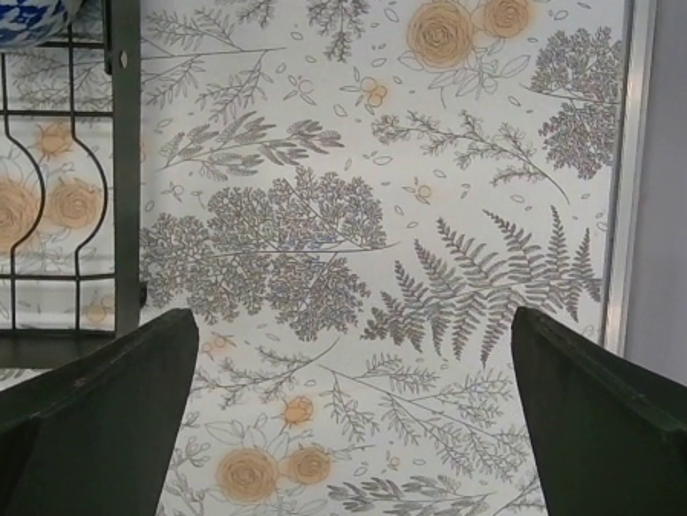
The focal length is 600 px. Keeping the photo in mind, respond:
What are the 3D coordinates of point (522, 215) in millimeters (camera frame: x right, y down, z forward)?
(112, -27, 373)

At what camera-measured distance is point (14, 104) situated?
0.35 m

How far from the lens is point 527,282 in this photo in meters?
0.38

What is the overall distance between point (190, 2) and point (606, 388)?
1.066 ft

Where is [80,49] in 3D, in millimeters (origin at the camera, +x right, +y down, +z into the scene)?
(-150, -119, 342)

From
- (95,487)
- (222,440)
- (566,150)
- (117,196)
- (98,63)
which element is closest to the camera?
(95,487)

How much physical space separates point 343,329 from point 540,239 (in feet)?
0.45

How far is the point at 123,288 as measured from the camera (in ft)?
1.05

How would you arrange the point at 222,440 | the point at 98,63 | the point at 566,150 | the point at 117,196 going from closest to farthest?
1. the point at 117,196
2. the point at 98,63
3. the point at 566,150
4. the point at 222,440

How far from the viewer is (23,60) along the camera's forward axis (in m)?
0.34

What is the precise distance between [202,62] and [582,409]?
307 mm

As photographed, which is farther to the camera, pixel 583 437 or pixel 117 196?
pixel 117 196

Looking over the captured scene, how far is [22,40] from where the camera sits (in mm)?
273

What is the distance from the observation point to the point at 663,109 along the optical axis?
0.36 metres

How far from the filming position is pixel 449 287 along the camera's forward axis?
14.94 inches

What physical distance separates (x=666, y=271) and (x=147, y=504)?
0.36 metres

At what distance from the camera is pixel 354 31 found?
13.68 inches

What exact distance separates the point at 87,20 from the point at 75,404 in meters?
0.31

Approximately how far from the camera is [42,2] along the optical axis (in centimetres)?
26.0

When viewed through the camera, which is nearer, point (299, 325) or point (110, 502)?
point (110, 502)

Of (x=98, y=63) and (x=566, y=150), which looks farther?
(x=566, y=150)

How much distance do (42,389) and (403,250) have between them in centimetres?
29.4

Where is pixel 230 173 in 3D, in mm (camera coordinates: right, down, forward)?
(-68, -50, 360)
